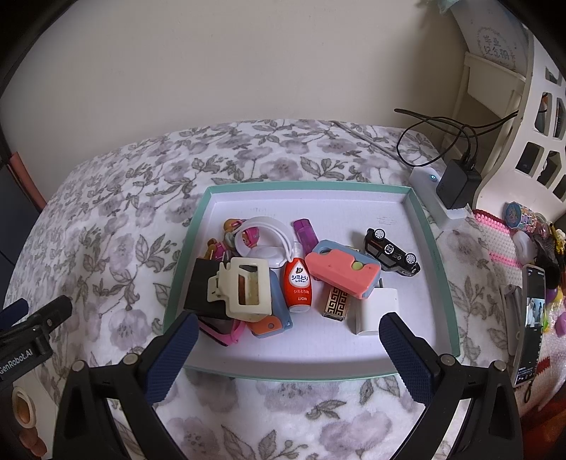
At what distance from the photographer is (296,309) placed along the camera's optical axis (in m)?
0.20

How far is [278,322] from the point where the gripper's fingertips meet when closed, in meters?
0.07

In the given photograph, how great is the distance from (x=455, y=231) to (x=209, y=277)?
1.111 ft

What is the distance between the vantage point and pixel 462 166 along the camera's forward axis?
0.20m

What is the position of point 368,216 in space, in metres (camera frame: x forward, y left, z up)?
(0.277, -0.109, 0.045)

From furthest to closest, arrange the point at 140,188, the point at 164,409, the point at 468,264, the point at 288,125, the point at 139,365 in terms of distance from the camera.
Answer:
the point at 288,125 > the point at 140,188 > the point at 468,264 > the point at 164,409 > the point at 139,365

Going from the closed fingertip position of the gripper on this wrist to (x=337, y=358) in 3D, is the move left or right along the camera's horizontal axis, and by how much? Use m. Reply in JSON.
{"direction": "right", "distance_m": 0.047}

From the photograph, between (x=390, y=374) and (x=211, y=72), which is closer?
(x=390, y=374)

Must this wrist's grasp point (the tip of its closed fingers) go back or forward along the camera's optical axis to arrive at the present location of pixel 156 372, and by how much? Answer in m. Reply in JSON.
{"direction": "back", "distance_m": 0.069}

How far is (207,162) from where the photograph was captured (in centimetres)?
37.3

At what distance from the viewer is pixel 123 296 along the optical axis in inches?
9.08

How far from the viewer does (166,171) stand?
1.233 feet

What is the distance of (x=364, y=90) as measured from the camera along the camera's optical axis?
1.270ft

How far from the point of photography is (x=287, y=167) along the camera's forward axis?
34.4 cm

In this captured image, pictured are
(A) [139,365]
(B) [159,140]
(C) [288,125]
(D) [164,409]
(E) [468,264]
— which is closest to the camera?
(A) [139,365]

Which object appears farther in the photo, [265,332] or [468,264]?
[468,264]

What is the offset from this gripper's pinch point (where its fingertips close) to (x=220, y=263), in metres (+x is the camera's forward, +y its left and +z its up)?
(0.036, 0.053, 0.025)

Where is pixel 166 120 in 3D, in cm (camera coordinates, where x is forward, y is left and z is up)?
(46.7, 34.3, 36.6)

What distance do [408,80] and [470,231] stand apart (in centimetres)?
38.6

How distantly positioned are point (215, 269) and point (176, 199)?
0.676 feet

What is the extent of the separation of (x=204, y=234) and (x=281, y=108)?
1.230ft

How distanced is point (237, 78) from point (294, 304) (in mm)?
508

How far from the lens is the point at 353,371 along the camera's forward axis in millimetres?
177

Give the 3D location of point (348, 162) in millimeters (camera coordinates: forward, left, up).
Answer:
(339, -105, 147)

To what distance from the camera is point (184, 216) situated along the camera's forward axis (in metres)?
0.30

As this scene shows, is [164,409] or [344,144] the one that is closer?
[164,409]

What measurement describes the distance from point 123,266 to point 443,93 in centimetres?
77.5
